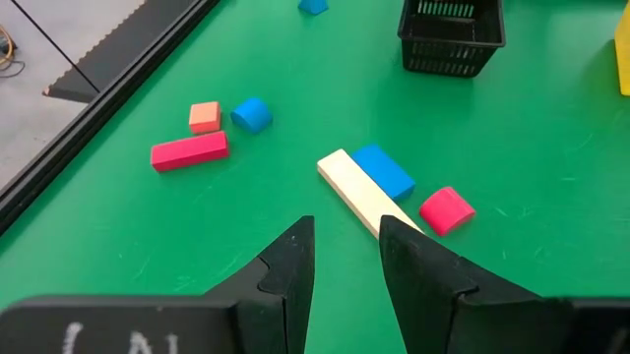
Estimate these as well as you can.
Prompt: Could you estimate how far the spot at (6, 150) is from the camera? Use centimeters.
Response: 162.3

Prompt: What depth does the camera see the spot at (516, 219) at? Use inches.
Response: 10.7

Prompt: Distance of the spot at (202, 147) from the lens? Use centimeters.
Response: 32.2

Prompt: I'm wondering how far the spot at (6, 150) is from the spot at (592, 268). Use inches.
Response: 90.0

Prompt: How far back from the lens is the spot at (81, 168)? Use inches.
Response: 13.2

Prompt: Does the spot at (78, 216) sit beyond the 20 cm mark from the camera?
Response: Yes

